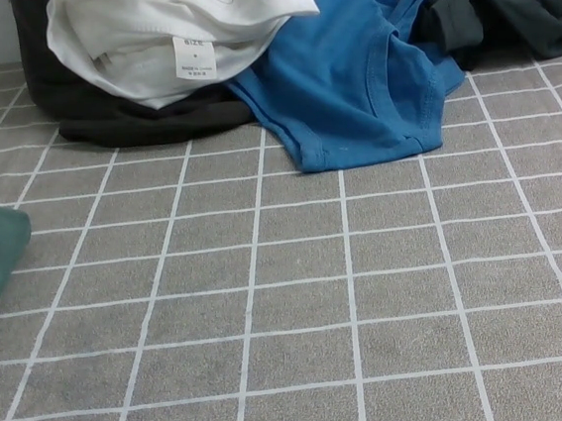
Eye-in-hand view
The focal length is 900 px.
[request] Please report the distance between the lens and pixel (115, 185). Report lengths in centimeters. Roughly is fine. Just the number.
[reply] 56
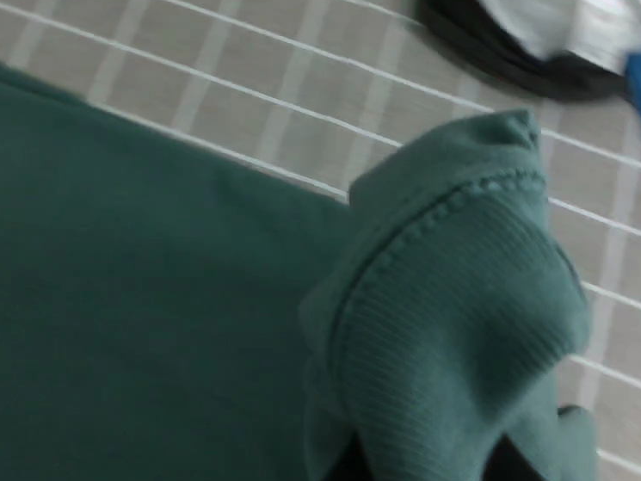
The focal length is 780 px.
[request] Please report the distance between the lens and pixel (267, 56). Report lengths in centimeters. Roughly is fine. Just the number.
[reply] 46
